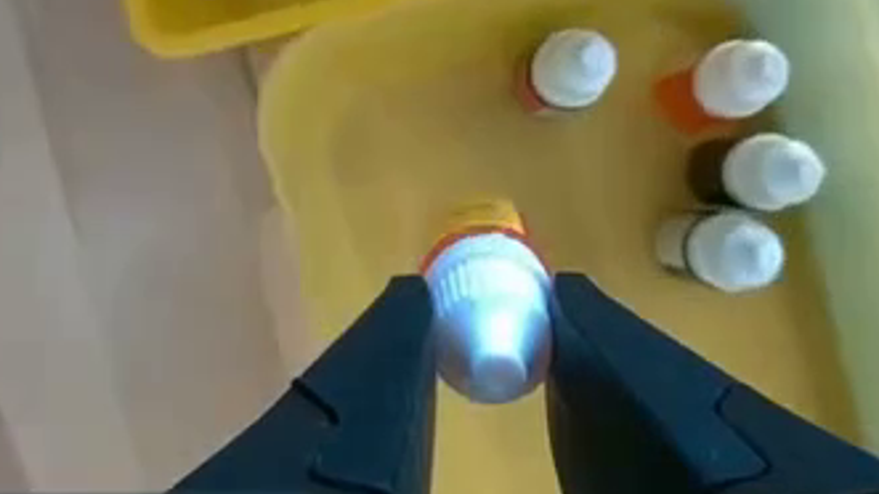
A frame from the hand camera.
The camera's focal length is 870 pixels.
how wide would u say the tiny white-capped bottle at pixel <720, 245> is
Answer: 2 cm
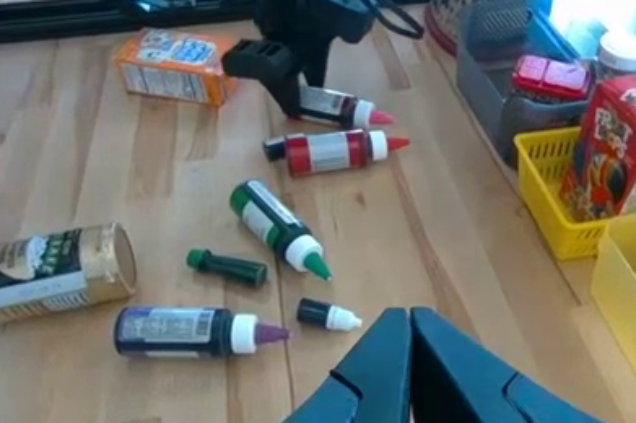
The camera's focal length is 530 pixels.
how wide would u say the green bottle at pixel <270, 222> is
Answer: 3 cm
